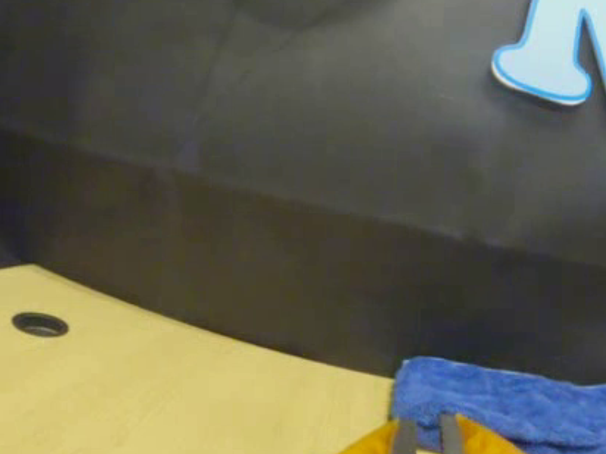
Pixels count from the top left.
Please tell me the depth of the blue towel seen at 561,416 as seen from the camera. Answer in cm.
about 34.8 cm
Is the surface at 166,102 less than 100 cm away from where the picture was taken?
yes
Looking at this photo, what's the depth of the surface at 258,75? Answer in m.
about 0.498 m
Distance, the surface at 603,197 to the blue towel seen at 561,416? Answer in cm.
about 28.3 cm
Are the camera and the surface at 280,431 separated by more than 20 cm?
yes
